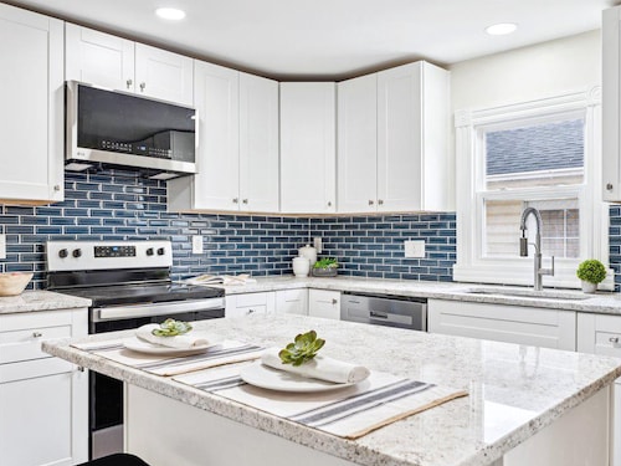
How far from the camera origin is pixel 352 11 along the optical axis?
9.91 ft

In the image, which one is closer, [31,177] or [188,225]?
[31,177]

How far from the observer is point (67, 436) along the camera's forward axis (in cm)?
265

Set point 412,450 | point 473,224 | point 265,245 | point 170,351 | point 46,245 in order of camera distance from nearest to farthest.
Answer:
1. point 412,450
2. point 170,351
3. point 46,245
4. point 473,224
5. point 265,245

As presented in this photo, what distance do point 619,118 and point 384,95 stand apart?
1483mm

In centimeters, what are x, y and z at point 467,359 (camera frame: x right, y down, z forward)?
(41, 33, 148)

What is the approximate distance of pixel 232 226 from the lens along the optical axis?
4179 mm

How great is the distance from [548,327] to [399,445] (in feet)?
6.80

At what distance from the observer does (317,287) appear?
3778 millimetres

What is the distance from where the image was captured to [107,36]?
3.17m

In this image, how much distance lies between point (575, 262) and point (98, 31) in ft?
9.69

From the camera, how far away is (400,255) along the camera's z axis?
410cm

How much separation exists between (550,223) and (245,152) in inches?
77.8

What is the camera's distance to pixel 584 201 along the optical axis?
325 centimetres

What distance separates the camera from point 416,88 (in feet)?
12.0

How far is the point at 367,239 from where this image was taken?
4.32 m

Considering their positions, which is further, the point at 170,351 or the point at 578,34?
the point at 578,34

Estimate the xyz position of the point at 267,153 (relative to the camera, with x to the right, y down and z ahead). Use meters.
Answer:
(-0.30, -0.55, 3.98)

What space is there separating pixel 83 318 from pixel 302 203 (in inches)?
70.9

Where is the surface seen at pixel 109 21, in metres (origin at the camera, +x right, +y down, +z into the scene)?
(-1.08, -1.14, 3.13)

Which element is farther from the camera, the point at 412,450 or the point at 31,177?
the point at 31,177

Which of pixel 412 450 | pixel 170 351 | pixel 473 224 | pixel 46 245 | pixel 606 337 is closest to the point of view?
pixel 412 450

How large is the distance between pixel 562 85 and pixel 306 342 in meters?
2.75
